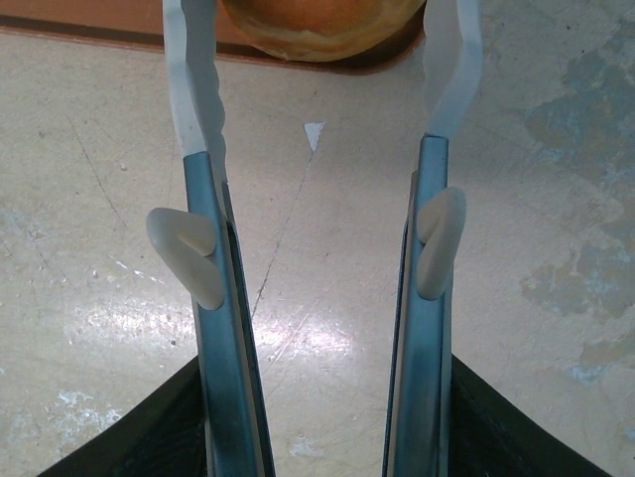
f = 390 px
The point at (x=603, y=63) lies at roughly 0.182m from the camera.
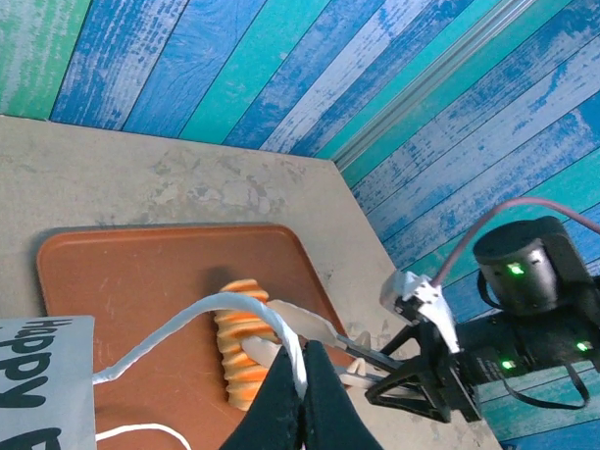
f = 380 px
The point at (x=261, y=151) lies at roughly 0.743m from the camera.
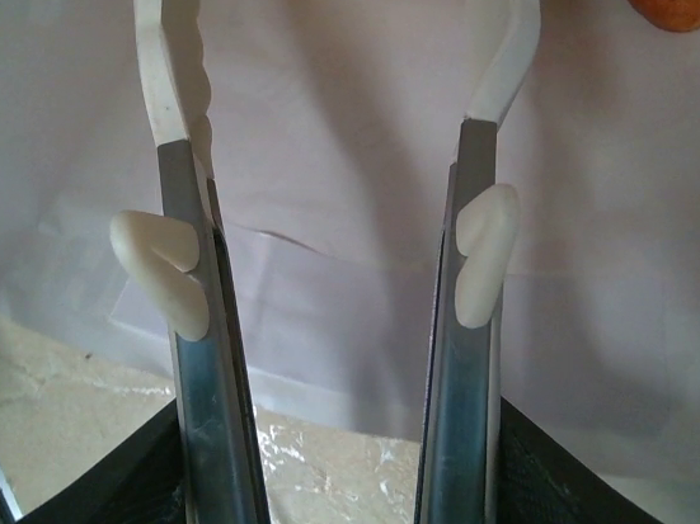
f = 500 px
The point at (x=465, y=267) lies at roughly 0.081m from the camera.
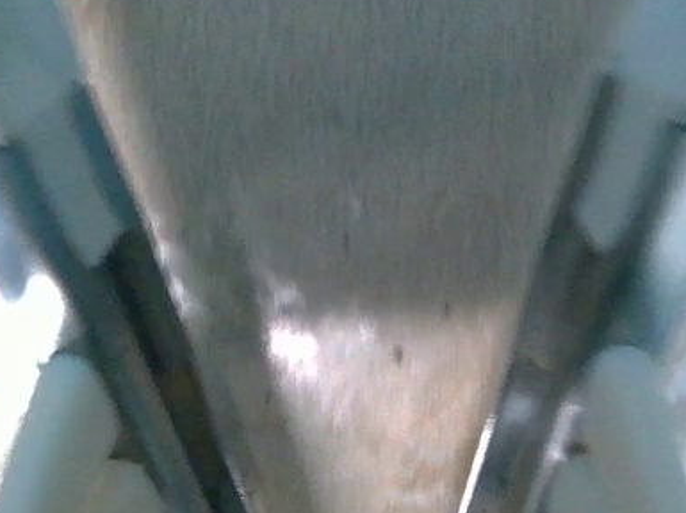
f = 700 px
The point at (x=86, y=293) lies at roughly 0.067m from the camera.
